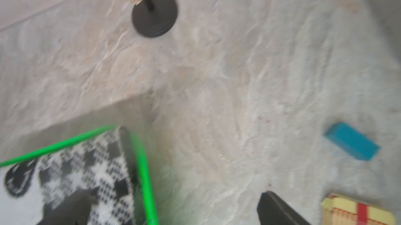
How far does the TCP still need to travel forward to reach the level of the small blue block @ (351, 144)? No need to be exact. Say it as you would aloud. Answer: Fourteen centimetres
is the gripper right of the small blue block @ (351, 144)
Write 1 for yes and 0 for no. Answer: 0
